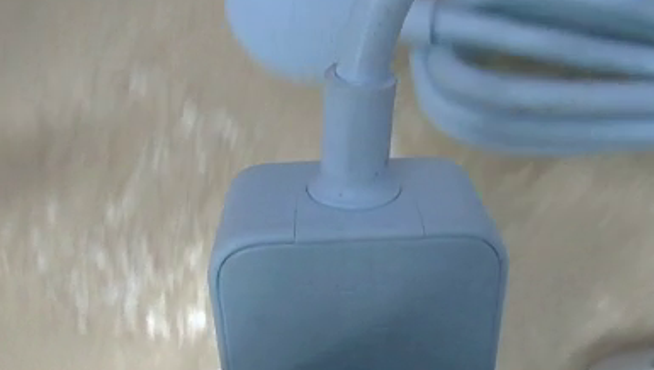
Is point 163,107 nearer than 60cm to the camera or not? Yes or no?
yes

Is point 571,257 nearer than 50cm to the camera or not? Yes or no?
yes

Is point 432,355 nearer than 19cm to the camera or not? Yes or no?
yes

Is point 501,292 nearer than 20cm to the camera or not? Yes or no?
yes

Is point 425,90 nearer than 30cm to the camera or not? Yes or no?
yes

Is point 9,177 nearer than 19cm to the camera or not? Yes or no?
no

